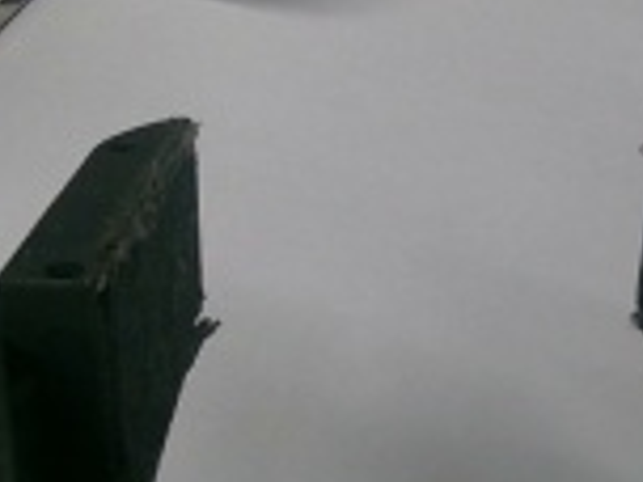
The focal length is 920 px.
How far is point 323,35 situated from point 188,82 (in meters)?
0.033

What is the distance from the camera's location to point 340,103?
196 millimetres

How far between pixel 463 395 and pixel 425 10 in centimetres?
10.3

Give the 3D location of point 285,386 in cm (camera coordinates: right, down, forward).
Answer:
(-0.6, 2.4, 15.3)

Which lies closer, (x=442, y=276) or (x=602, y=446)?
(x=602, y=446)

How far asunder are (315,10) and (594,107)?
0.070 m

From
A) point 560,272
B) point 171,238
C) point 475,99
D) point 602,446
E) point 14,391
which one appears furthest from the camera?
point 475,99

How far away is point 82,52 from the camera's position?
21.1cm

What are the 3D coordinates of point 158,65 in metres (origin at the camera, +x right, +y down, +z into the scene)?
(-0.037, -0.040, 0.207)

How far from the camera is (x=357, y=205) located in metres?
0.178

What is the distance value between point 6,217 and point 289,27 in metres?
0.078

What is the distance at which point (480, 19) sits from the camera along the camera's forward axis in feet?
0.697

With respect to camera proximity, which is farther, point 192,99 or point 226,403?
point 192,99

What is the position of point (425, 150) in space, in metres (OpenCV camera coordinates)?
(0.021, -0.019, 0.186)

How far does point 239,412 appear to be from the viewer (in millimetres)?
151

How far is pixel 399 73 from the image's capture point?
20.1 cm

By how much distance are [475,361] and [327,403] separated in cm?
2.6

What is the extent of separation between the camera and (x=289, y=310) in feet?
0.535

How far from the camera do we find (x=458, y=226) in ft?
0.568

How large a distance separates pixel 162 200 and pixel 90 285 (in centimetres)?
1.9

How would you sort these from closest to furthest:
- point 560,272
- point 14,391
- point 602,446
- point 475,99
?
1. point 14,391
2. point 602,446
3. point 560,272
4. point 475,99

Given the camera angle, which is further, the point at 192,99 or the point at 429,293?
the point at 192,99

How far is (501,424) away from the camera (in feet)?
0.483
